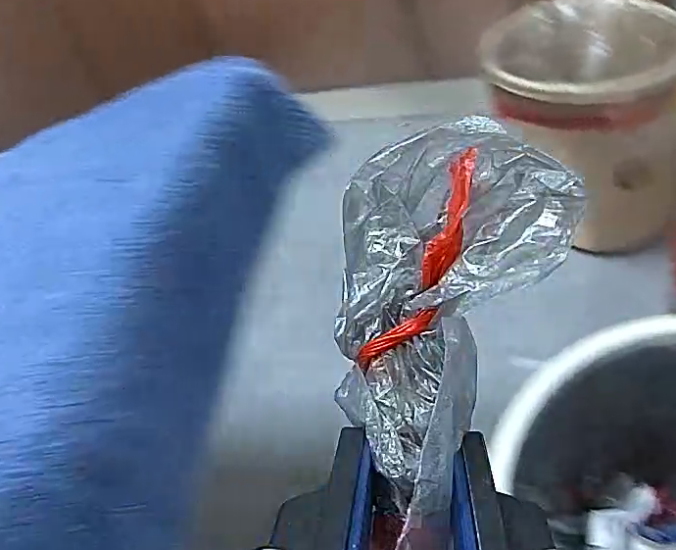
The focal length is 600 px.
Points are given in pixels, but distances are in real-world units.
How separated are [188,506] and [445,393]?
19.2cm

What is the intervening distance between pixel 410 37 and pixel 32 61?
66.6cm

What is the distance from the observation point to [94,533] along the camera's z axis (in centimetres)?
20.5

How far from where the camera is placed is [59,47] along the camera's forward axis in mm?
899

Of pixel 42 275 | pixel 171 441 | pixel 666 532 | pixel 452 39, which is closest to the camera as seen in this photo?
pixel 171 441

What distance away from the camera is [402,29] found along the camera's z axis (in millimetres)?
1041

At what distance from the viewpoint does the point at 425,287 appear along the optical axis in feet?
0.414

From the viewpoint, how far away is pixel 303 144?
415 millimetres

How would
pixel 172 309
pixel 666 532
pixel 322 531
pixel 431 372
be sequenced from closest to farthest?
pixel 322 531 → pixel 431 372 → pixel 172 309 → pixel 666 532

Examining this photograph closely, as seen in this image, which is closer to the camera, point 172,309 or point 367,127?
point 172,309

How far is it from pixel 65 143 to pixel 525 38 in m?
0.588

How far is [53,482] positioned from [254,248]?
188mm

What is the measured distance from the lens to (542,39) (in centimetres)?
74.2

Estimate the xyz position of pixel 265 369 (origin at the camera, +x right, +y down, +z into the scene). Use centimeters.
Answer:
(-10.6, 13.4, 86.0)

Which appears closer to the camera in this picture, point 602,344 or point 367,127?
point 602,344

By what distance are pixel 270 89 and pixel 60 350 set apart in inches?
8.98

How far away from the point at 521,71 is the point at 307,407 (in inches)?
20.43

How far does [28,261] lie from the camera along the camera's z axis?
332 millimetres

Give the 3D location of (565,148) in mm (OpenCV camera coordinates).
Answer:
(262, -149, 658)

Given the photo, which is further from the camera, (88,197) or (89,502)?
(88,197)

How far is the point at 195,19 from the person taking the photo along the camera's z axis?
45.91 inches

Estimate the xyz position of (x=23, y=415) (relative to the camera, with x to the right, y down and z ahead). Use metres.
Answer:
(-0.139, 0.059, 0.235)

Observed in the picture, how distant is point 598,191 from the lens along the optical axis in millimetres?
689
